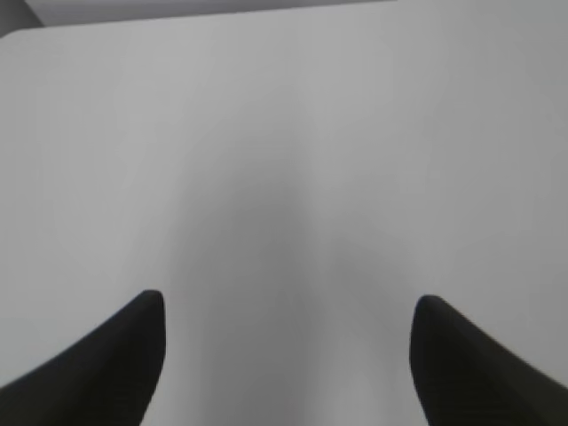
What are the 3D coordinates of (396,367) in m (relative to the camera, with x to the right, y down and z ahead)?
(0.064, 0.098, 0.258)

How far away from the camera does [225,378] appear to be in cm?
26.8

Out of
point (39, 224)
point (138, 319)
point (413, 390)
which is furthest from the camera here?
point (39, 224)

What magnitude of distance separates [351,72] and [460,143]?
0.106 meters

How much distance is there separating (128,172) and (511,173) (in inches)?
11.16

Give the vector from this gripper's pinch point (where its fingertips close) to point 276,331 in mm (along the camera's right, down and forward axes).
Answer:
(-9, 51, 157)

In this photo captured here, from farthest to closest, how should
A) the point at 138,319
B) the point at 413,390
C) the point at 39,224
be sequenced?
1. the point at 39,224
2. the point at 413,390
3. the point at 138,319

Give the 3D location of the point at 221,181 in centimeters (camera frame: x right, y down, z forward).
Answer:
(-5.0, -1.5, 33.1)

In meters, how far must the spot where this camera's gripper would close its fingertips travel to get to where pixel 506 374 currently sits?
0.055

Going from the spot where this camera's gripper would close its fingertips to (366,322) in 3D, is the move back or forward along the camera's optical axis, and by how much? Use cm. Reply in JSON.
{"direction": "forward", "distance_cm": 15.1}

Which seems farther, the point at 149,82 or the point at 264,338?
the point at 149,82

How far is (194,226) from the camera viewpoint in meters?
0.317

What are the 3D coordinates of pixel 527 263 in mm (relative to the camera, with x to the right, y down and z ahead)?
(150, 39, 274)

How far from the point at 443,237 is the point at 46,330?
0.273 meters

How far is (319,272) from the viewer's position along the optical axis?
28.9 centimetres

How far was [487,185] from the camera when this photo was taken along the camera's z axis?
299 mm

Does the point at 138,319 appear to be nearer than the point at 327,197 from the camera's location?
Yes

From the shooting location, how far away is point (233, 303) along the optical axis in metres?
0.288

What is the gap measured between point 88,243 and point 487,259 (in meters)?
0.277

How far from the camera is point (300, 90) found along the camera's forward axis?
14.14 inches

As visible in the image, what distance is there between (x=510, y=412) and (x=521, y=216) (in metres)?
0.246

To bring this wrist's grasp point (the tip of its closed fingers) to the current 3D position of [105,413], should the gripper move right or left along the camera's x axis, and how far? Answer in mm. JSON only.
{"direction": "left", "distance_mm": 37}

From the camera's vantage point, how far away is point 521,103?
324 mm

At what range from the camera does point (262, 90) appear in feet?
1.198

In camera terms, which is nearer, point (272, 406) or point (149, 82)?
point (272, 406)

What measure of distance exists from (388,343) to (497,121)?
7.08 inches

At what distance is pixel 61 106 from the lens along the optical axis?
388mm
